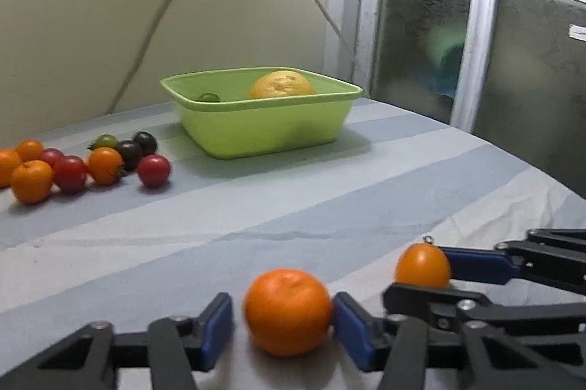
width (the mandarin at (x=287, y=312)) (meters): 0.03
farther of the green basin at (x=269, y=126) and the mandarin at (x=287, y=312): green basin
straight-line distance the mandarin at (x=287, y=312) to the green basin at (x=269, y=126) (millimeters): 193
